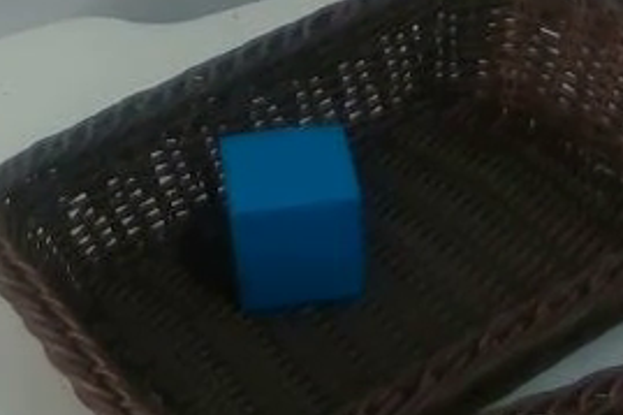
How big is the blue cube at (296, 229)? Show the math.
True span: about 6.8 cm
Endpoints: (284, 130), (306, 305)
Apparent span = sqrt((306 - 284)^2 + (305 - 130)^2) = 176 px
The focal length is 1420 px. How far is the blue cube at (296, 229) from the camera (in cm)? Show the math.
Depth = focal length * true span / apparent span = 1420 * 6.8 / 176 = 54.9 cm
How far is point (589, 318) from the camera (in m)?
0.497
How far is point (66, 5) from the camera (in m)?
0.721
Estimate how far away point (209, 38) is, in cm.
70.4
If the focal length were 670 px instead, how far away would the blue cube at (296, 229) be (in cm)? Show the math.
Depth = focal length * true span / apparent span = 670 * 6.8 / 176 = 25.9 cm
